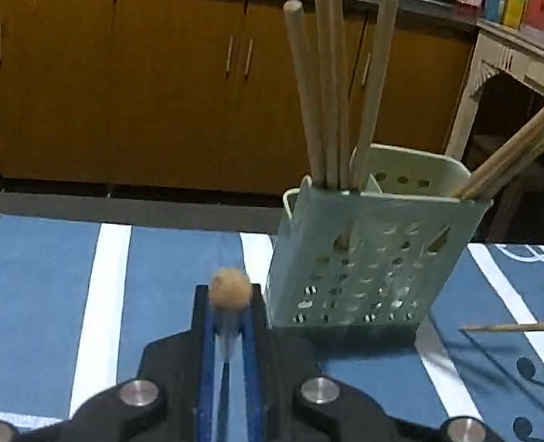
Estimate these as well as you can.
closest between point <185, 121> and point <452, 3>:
point <185, 121>
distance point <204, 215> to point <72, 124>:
0.54 meters
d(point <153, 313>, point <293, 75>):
1.21 meters
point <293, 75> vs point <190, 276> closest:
point <190, 276>
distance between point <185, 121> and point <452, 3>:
1.38 meters
